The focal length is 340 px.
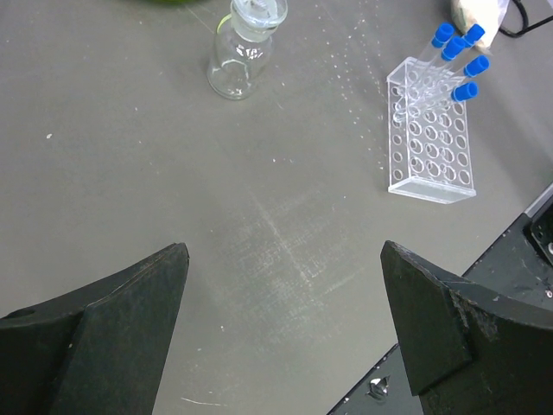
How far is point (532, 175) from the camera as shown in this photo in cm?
41.0

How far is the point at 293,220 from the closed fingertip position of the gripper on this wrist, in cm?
13.8

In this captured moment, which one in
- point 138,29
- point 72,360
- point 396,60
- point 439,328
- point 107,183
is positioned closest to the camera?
point 72,360

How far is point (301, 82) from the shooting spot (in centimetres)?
32.4

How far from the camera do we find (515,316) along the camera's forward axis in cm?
6.9

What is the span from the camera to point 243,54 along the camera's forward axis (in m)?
0.248

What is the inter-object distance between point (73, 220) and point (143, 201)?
0.047 metres

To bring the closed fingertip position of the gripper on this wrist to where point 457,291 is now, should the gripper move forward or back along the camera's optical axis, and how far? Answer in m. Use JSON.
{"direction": "back", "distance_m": 0.061}

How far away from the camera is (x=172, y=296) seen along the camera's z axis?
0.130 meters

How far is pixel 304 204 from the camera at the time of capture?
294mm

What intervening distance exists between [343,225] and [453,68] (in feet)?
0.856

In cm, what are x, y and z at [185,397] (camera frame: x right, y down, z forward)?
(-6.5, 12.9, 22.8)

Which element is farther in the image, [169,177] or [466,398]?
[169,177]

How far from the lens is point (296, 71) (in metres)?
0.325

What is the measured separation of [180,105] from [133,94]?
3.6 centimetres

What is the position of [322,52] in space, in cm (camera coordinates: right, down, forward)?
(4.3, -15.9, 34.2)

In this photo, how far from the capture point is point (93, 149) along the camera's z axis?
246mm

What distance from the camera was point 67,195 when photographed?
0.233 meters

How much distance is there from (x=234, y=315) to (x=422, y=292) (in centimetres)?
17.6

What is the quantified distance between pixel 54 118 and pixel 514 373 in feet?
0.954

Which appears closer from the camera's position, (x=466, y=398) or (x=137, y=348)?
(x=466, y=398)

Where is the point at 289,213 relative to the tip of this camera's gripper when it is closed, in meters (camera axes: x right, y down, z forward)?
(0.007, -0.015, 0.138)

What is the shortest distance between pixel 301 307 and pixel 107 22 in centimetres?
28.1

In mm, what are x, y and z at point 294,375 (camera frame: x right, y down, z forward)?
(10, 128, 256)

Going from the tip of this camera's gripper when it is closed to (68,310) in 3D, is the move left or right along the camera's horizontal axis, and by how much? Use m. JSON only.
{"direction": "left", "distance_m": 0.049}

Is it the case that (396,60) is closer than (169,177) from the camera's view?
No

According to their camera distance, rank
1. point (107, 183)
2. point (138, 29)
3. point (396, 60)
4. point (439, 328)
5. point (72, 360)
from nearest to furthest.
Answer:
1. point (72, 360)
2. point (439, 328)
3. point (107, 183)
4. point (138, 29)
5. point (396, 60)
